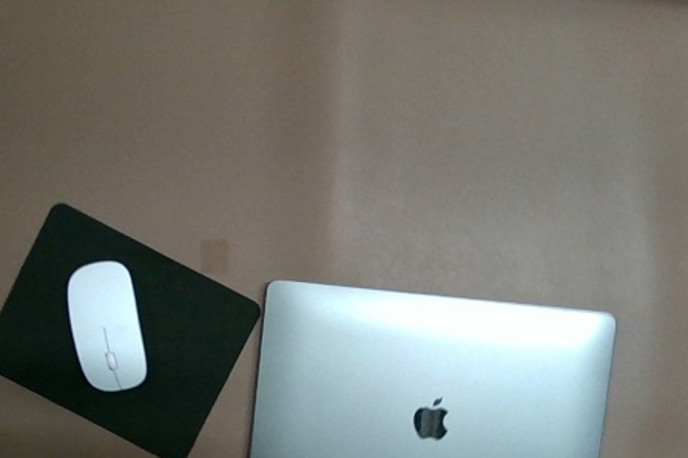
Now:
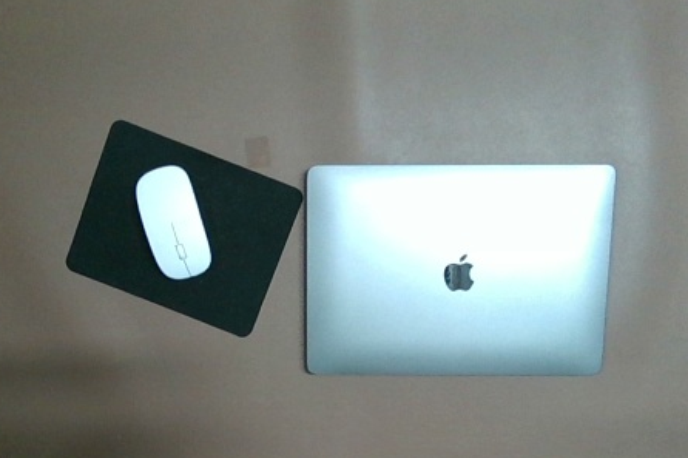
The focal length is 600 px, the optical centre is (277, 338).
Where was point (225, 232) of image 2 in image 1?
[167, 342]
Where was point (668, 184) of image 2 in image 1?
[674, 342]
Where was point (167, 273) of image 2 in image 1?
[93, 383]
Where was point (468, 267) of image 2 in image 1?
[441, 413]
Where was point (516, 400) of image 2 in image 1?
out of view
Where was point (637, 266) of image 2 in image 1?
[634, 430]
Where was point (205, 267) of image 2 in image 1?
[139, 381]
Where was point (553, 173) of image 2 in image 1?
[546, 317]
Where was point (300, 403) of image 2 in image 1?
out of view
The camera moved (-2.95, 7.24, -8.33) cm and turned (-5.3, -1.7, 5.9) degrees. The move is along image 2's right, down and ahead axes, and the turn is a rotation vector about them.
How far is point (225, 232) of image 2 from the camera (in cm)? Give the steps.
Same point in image 1: (167, 342)
Lens distortion: small
Without the rotation = (167, 342) rotated by (5.3, 1.7, -5.9) degrees = (183, 297)
Shift in y = 297 - 232 = 65 px
Pixels from centre = 297 - 338 = -41 px
Depth = (focal length * move down - pixels from centre * move ahead) / shift = (600 * 7.24 - (-41) * (-8.33)) / 65 = (4344 - 341.53) / 65 = 4002.47 / 65 = 61.6 cm
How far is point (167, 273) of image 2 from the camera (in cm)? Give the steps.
Same point in image 1: (93, 383)
Lens distortion: small
Without the rotation = (93, 383) rotated by (5.3, 1.7, -5.9) degrees = (116, 345)
Shift in y = 345 - 273 = 72 px
Pixels from centre = 345 - 338 = 7 px
Depth = (focal length * move down - pixels from centre * move ahead) / shift = (600 * 7.24 - 7 * (-8.33)) / 72 = (4344 - (-58.31)) / 72 = 4402.31 / 72 = 61.1 cm
